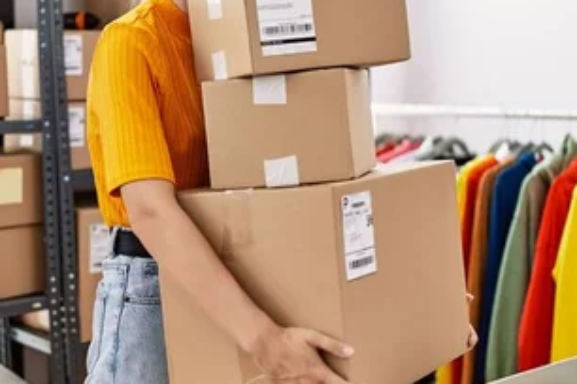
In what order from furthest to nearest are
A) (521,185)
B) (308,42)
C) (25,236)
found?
(521,185) > (25,236) > (308,42)

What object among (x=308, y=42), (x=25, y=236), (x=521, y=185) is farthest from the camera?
(x=521, y=185)

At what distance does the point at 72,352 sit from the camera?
260 cm

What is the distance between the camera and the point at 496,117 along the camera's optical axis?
3264 millimetres

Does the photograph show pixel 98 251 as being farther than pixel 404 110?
No

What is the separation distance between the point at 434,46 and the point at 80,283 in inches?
64.8

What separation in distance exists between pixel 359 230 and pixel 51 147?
133cm

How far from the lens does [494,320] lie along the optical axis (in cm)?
298

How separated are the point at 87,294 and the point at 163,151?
1.21 m

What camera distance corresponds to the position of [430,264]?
61.1 inches

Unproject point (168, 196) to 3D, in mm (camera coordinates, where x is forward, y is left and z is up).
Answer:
(1468, 164, -7)

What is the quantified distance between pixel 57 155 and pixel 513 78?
1603mm

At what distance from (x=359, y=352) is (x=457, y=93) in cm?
236

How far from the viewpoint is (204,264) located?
4.67 ft

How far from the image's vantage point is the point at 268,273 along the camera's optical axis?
56.2 inches

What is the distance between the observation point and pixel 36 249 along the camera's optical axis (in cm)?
258

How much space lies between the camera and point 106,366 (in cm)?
162

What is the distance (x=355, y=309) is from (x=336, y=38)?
36 centimetres

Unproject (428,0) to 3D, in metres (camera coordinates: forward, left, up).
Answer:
(3.70, -0.47, 0.65)

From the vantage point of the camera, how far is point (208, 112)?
4.85ft

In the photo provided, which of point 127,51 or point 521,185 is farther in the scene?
point 521,185

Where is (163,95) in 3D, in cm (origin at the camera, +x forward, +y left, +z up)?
(155, 18, 14)

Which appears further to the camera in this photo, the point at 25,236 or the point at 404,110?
the point at 404,110
